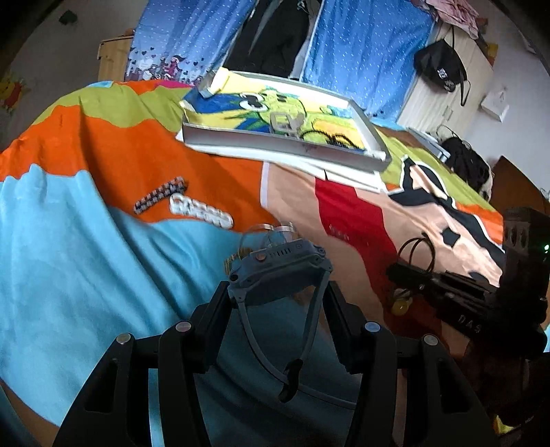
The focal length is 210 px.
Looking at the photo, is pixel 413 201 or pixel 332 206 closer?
pixel 332 206

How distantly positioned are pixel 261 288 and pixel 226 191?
13.8 centimetres

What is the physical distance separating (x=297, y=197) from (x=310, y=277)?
187mm

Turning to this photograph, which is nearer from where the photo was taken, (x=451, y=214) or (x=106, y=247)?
(x=106, y=247)

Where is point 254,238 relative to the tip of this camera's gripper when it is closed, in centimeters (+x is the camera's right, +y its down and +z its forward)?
(-1.9, -2.9, 5.7)

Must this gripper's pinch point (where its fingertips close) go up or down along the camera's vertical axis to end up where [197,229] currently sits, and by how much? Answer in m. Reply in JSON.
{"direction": "up", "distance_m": 0.037}

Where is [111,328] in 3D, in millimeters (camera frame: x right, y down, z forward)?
(-91, 54, 81)

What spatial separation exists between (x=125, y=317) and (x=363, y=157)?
354 mm

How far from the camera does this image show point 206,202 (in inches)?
7.31

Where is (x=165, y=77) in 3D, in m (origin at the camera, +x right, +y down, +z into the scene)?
(-0.604, -0.837, 0.799)

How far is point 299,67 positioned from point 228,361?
1346mm

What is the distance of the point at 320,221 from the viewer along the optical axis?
276mm

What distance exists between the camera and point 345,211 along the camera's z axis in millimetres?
297

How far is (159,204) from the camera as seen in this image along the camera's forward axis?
174mm

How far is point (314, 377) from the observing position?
4.56 inches

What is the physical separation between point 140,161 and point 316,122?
0.323 metres

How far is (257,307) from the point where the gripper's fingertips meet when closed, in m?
0.029

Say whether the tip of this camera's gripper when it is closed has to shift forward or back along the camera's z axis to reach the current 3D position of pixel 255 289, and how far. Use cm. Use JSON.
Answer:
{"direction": "back", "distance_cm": 3.3}

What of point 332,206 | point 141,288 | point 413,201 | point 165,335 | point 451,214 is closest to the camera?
point 165,335

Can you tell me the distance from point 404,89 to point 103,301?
4.813 ft

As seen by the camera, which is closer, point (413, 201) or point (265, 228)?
point (265, 228)

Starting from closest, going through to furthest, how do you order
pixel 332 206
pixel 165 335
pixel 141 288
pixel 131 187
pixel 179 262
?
pixel 165 335
pixel 141 288
pixel 179 262
pixel 131 187
pixel 332 206

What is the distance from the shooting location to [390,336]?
0.066 meters

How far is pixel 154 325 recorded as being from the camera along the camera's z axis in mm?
102

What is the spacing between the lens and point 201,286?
5.70 inches

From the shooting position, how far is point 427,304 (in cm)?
19.8

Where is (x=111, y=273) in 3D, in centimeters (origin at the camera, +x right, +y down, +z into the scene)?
(-10.5, 2.7, 10.3)
